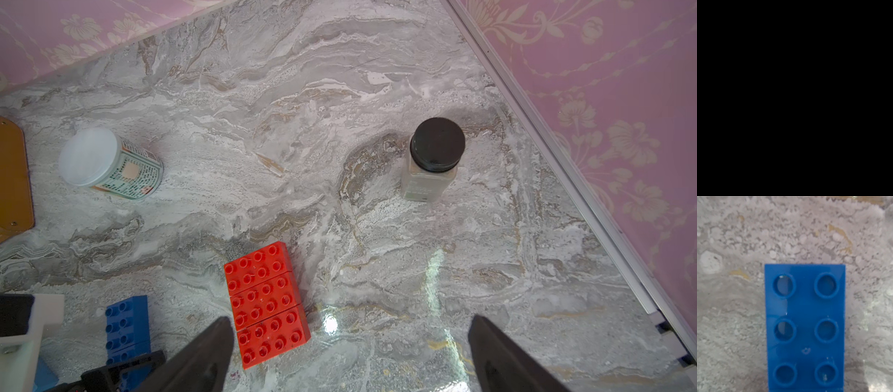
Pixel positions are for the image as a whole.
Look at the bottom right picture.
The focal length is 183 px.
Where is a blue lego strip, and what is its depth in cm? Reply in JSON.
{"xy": [805, 345], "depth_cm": 7.3}
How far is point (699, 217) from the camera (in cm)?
8.5
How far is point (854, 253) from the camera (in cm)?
9.0
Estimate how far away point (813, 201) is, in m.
0.086
